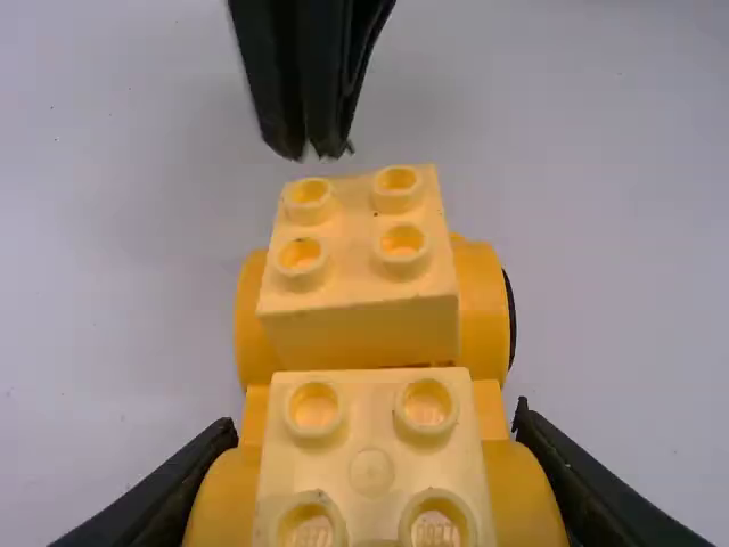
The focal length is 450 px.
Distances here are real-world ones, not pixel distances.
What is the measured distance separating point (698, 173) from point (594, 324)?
84mm

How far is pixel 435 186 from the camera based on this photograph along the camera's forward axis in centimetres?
8.4

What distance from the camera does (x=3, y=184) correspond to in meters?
0.159

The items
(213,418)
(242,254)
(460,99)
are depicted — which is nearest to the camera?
(213,418)

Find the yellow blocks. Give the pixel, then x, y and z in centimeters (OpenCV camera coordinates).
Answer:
(359, 331), at (-0.2, 0.8, 7.1)

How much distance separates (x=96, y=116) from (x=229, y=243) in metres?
0.101

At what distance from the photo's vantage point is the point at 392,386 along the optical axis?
6.8 cm

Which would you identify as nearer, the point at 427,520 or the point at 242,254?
the point at 427,520

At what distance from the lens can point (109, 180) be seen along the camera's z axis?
15.9 cm

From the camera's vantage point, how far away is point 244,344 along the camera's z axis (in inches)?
3.45

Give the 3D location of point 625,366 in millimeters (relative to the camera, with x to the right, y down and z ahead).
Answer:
(64, 23, 113)

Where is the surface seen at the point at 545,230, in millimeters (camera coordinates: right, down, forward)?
(55, -15, 142)

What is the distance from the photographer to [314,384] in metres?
0.067

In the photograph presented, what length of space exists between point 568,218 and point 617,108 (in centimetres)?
7.3

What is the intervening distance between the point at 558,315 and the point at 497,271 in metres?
0.044

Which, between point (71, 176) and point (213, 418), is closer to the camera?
point (213, 418)

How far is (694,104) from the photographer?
0.605ft

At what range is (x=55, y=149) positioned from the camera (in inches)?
6.72
